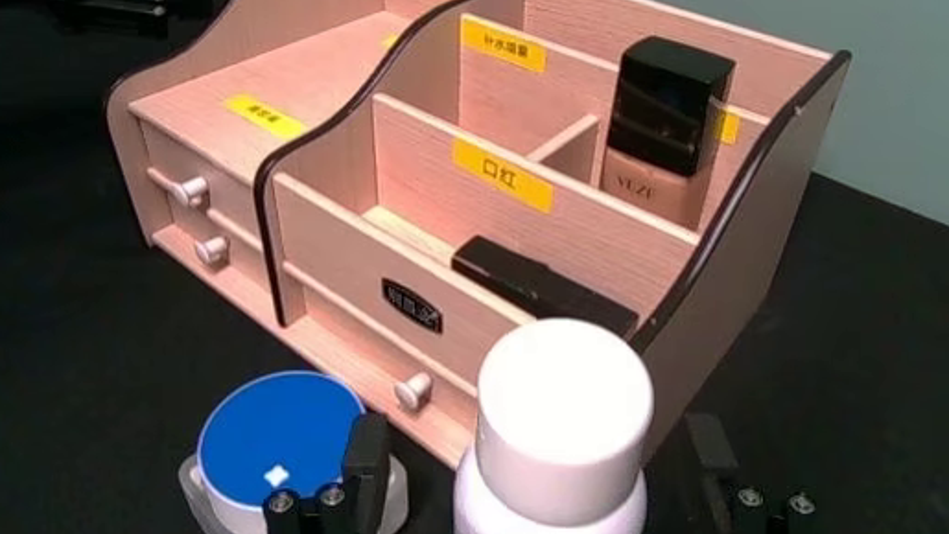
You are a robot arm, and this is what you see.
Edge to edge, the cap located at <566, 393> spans 35 millimeters.
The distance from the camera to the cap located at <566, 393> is 141 millimeters.
